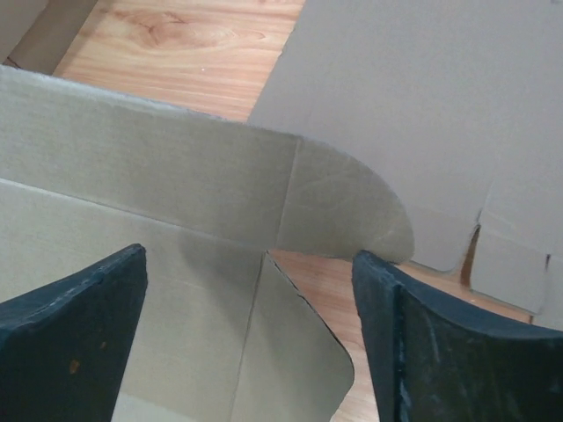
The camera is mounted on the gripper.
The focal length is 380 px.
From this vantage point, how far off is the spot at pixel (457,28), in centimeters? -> Approximately 39.6 cm
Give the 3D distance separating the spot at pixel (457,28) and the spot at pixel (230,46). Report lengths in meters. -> Approximately 0.247 m
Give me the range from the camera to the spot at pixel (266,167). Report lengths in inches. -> Approximately 5.2 in
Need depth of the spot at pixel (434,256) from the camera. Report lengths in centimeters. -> Approximately 32.4 cm
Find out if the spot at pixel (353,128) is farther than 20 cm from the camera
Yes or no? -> Yes
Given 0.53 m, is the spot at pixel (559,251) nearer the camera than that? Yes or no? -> Yes
